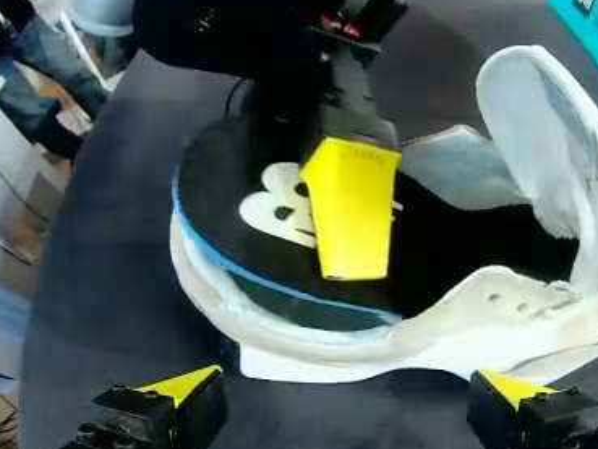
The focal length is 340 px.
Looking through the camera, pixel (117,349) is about 21.3cm away.
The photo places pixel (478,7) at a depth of 37.2cm.
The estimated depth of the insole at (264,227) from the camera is 9.8cm.
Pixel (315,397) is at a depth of 18.2cm.
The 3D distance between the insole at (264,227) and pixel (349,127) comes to 3.9cm.
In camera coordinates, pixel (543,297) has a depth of 9.3cm.
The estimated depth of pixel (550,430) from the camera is 4.8cm.
